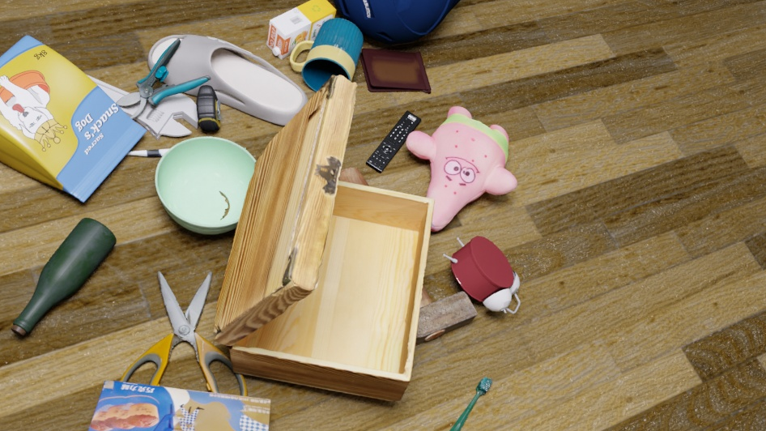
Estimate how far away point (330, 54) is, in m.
1.208
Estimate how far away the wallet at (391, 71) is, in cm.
131.2
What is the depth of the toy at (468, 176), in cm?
119.6
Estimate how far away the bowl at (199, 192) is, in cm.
107.2
